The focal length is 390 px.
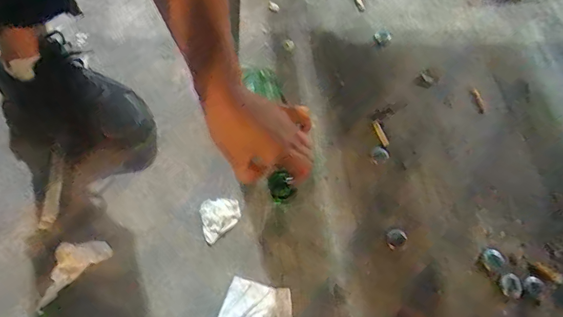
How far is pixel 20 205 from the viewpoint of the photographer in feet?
1.61

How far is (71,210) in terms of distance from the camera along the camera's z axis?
494 mm

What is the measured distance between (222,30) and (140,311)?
12.94 inches

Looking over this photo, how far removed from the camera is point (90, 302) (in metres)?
0.44

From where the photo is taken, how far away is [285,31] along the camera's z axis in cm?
67.9

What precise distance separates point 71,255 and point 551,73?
82.5cm

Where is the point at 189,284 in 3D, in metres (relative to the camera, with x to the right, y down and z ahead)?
(-0.112, 0.153, 0.465)

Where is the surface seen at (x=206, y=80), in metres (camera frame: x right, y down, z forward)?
(-0.069, -0.072, 0.352)

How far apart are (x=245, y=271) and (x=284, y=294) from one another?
0.06 metres

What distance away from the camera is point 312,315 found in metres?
0.46

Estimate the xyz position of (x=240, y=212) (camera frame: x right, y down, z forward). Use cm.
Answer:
(-5.5, 7.2, 51.2)

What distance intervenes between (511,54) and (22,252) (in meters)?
0.84

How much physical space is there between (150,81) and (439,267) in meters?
0.50

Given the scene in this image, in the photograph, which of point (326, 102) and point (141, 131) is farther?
point (326, 102)

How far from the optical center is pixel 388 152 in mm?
581

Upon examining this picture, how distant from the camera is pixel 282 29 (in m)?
0.68

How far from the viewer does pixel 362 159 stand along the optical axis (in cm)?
57.5

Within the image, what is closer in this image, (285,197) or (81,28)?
(285,197)

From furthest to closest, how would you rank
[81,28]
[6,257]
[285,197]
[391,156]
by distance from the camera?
[81,28] → [391,156] → [6,257] → [285,197]

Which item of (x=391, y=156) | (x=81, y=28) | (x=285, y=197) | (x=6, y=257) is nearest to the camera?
(x=285, y=197)

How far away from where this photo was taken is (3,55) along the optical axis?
0.47 metres

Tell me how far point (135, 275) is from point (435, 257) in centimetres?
37.6

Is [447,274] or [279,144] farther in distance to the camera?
[447,274]
